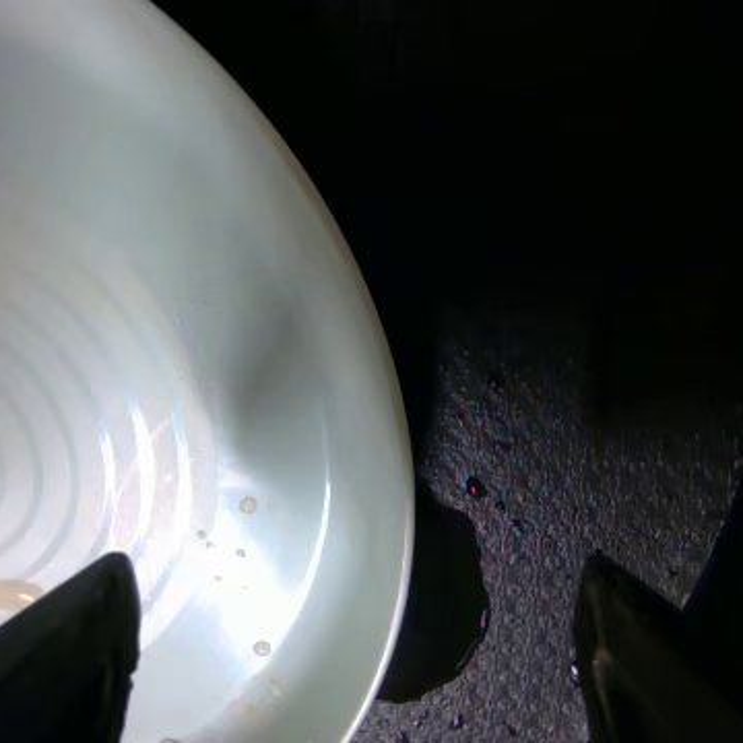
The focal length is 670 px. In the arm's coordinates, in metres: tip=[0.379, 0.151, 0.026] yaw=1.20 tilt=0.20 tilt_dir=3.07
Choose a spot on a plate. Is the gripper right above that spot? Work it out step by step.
Plate: pixel (7, 310)
Spot straight below the gripper: (357, 525)
Error right in the image ≈ -0.059 m
Error up in the image ≈ 0.039 m
Image right, in the arm's axes = (cos(yaw), sin(yaw)) = (cos(1.20), sin(1.20)) = (0.362, 0.932)
Image up, in the arm's axes = (-sin(yaw), cos(yaw)) = (-0.932, 0.362)
Move = error right * image right + error up * image up = -0.059 * (0.362, 0.932) + 0.039 * (-0.932, 0.362) = (-0.058, -0.041) m
New position = tip + move = (0.379, 0.151) + (-0.058, -0.041) = (0.321, 0.110) m
Length of the move = sqrt((-0.058)^2 + (-0.041)^2) = 0.071 m
Lined up (within 0.02 m)? 0.071 >= 0.02, so no
